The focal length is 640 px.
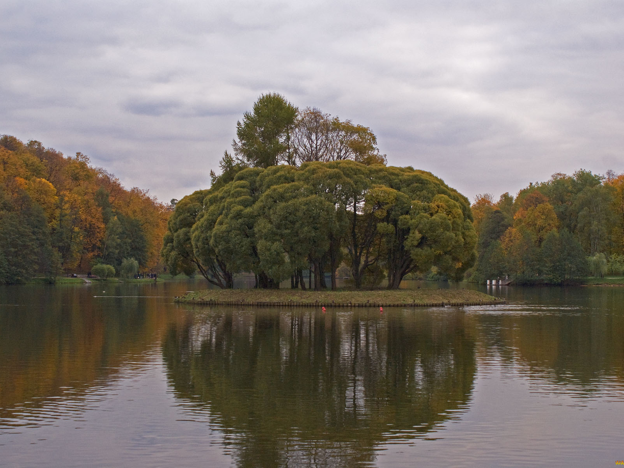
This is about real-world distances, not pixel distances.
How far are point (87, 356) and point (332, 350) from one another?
33.5 feet

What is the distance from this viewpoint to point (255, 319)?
143 ft

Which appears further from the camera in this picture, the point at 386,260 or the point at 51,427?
the point at 386,260

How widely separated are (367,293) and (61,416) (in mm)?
42702

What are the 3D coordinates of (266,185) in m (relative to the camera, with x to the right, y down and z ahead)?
(-4.21, -4.50, 59.09)

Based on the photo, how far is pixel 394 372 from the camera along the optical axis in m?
22.4

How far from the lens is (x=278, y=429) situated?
14979 millimetres

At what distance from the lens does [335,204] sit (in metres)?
57.8

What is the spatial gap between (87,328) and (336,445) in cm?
2698

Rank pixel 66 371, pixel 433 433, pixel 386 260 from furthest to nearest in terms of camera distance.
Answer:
pixel 386 260
pixel 66 371
pixel 433 433

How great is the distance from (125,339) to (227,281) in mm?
34283

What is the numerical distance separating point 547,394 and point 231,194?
146 feet

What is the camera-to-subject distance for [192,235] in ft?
202

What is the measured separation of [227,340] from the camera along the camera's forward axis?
31241 mm

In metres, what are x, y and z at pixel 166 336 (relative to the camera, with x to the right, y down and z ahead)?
(-7.52, 5.32, 33.37)

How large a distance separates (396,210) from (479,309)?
11857 millimetres

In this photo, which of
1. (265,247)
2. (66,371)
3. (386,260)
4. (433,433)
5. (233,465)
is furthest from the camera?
(386,260)

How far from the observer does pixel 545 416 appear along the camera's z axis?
16.2 m

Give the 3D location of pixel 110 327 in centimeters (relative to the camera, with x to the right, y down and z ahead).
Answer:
(-1183, 550, 3802)

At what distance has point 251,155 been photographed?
69952 mm

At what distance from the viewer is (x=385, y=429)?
15009mm

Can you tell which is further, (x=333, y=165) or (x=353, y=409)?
(x=333, y=165)

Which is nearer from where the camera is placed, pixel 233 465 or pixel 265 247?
pixel 233 465
